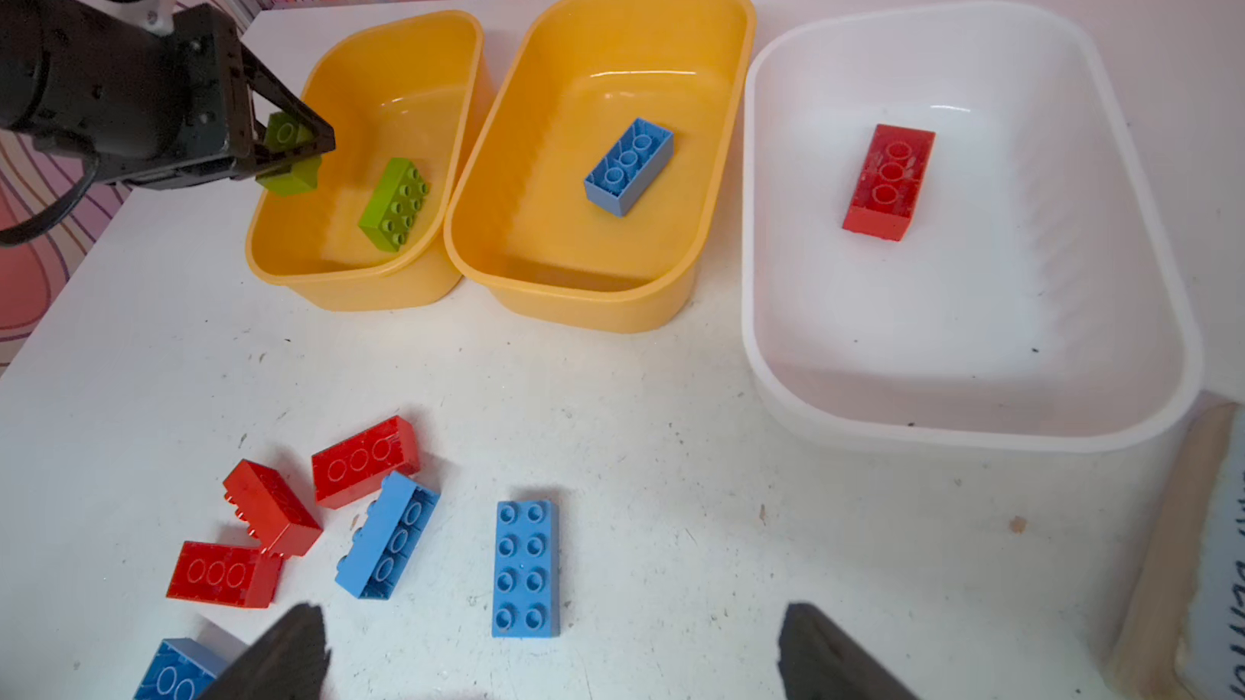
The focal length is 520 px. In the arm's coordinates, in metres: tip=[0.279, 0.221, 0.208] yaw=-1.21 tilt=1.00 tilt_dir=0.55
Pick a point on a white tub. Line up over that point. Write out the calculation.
White tub: at (1152, 328)
Going straight down, the gripper lands at: (653, 638)
Offset right in the picture ≈ 0.216 m
Offset up in the picture ≈ 0.100 m
Picture right, in the arm's axes = (cos(yaw), sin(yaw)) = (cos(-1.21), sin(-1.21)) = (0.353, -0.936)
Picture up, in the arm's axes = (-sin(yaw), cos(yaw)) = (0.936, 0.353)
Move = offset right × picture right + offset up × picture up = 0.216 × (0.353, -0.936) + 0.100 × (0.936, 0.353) = (0.170, -0.167) m
Goal = tip + move = (0.279, 0.221) + (0.170, -0.167) = (0.449, 0.054) m
Length of the move = √(0.170² + (-0.167)²) = 0.238 m
Lined up before the move (within 0.02 m)? 0.238 ≥ 0.02, so no
